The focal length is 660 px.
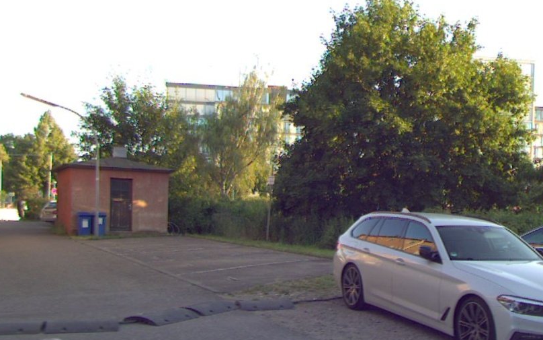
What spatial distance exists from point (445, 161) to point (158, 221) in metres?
13.4

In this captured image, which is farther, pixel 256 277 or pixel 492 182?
pixel 492 182

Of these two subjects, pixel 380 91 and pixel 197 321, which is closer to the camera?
pixel 197 321

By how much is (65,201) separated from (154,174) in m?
3.93

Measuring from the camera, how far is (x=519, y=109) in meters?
27.5

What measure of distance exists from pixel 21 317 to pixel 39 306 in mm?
850

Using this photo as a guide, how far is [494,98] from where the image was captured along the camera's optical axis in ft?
89.0

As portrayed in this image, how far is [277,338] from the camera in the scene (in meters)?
7.48

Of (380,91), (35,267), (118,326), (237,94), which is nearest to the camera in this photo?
(118,326)

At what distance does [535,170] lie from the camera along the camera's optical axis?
25874 millimetres

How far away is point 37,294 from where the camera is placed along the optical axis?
34.6 ft

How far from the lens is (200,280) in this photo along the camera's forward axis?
12.0 m

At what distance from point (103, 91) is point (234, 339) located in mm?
30822

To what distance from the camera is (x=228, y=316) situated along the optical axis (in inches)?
342

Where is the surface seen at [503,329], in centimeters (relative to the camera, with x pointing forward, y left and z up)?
(651, -239, -157)

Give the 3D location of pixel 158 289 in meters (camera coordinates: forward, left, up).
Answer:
(11.03, 1.83, -1.89)

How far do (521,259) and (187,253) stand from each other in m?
11.3

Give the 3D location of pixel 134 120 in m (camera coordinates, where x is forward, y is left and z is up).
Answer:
(37.76, 7.33, 2.50)

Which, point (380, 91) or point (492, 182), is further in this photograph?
point (380, 91)

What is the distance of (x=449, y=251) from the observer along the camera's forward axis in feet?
25.5

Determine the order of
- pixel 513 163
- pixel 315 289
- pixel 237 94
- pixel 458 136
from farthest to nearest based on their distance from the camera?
1. pixel 237 94
2. pixel 513 163
3. pixel 458 136
4. pixel 315 289

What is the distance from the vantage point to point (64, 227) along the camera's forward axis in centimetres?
3010

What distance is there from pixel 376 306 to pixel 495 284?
3.12 meters
